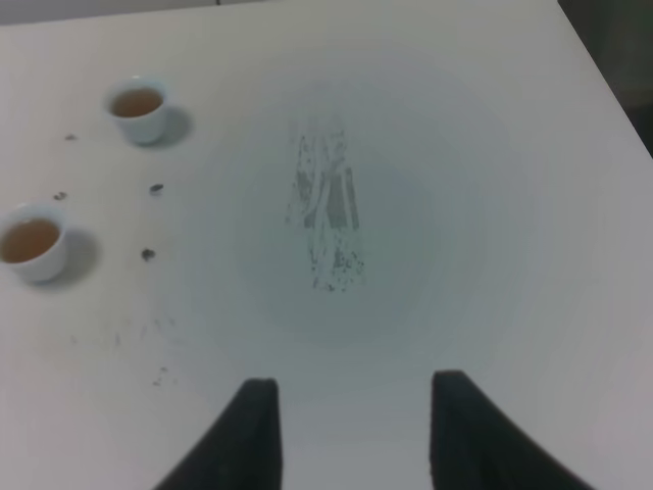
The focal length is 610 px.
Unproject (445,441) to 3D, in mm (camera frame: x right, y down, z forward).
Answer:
(21, 33, 105)

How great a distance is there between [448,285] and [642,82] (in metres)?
0.915

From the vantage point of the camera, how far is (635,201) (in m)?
0.474

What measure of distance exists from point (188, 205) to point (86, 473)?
0.210 m

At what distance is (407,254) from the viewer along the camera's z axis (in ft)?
1.472

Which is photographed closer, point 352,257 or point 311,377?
point 311,377

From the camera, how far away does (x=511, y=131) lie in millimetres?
528

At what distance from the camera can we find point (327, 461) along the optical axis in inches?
14.04

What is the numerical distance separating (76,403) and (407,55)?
42.6cm

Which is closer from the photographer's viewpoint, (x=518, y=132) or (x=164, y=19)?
(x=518, y=132)

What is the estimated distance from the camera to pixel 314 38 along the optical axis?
624 millimetres

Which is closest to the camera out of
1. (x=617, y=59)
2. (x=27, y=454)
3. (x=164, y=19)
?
(x=27, y=454)

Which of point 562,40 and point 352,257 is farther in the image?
point 562,40

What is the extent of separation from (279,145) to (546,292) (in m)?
0.247

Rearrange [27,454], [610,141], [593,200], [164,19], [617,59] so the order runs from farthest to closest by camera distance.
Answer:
[617,59], [164,19], [610,141], [593,200], [27,454]

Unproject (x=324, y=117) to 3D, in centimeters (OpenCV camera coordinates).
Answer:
(0.0, -11.7, 54.7)

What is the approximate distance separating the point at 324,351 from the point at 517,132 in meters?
0.266

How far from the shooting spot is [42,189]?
0.502 metres

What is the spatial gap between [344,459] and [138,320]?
0.556 ft

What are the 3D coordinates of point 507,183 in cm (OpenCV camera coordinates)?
(14.5, -5.2, 49.0)

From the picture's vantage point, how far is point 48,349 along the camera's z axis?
409 millimetres

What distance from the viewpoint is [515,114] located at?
0.541 metres

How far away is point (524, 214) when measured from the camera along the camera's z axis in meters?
0.469
